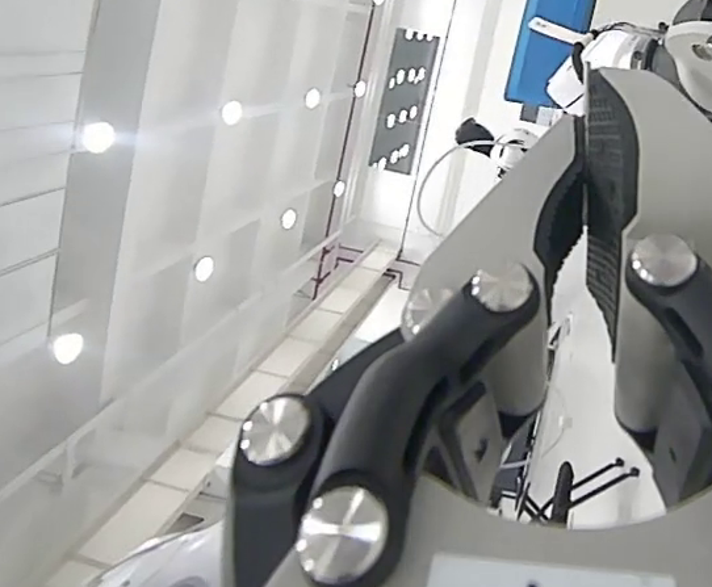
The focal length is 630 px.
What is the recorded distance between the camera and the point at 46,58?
3.443m

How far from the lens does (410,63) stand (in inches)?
241.50

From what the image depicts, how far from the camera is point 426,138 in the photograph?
633.1 cm

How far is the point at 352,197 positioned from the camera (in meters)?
6.824

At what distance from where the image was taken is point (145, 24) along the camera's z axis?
390.6 cm

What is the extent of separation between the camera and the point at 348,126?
6551mm

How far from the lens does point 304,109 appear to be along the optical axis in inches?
230.01

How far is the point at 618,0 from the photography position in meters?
2.015
